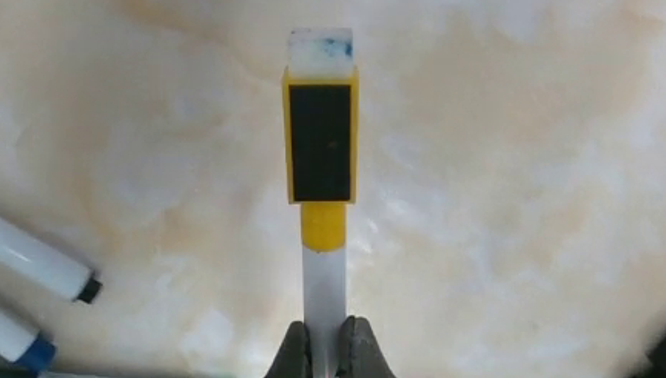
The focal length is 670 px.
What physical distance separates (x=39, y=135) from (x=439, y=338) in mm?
135

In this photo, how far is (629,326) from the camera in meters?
0.23

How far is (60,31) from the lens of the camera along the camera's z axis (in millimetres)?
167

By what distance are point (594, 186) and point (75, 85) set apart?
0.519ft

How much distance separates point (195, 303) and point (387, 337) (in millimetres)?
62

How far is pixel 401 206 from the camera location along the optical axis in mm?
200

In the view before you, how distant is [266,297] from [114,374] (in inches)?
1.97

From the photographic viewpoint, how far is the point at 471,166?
0.666ft

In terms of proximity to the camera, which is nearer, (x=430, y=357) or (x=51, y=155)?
(x=51, y=155)

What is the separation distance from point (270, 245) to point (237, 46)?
5.6 cm

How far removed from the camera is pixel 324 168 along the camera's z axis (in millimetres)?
118

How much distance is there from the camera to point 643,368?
24.0 centimetres

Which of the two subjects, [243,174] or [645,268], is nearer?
[243,174]

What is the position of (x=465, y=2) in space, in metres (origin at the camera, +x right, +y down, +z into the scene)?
(0.037, -0.052, 0.190)

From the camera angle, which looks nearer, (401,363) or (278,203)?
(278,203)

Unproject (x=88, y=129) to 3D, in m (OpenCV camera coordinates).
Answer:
(-0.064, -0.015, 0.174)

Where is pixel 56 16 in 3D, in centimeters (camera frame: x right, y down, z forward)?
(-6.8, -4.2, 16.6)

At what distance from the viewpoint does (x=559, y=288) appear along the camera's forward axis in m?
0.22

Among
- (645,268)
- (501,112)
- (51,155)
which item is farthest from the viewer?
(645,268)

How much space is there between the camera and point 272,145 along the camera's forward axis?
18.6cm

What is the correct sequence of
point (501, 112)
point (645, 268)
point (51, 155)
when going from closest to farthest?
point (51, 155)
point (501, 112)
point (645, 268)

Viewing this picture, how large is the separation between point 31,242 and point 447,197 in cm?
11.8

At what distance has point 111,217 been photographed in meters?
0.18
